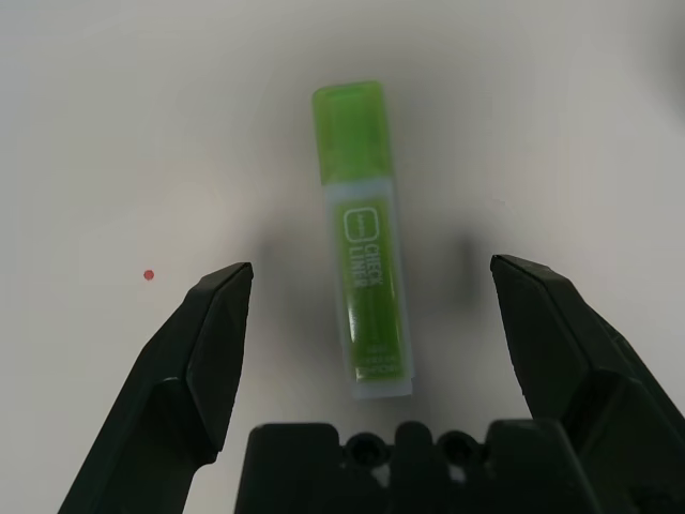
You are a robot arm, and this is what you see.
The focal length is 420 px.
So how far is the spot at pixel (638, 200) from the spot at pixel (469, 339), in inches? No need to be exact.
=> About 3 in.
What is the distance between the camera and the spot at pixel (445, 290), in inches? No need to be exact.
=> The camera is 6 in from the spot at pixel (445, 290).
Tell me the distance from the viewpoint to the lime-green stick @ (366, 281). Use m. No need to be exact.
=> Maybe 0.14 m.
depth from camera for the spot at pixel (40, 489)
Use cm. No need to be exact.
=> About 17 cm from the camera.
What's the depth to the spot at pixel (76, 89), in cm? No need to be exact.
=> It's 17 cm away.
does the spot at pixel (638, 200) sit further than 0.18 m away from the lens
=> No
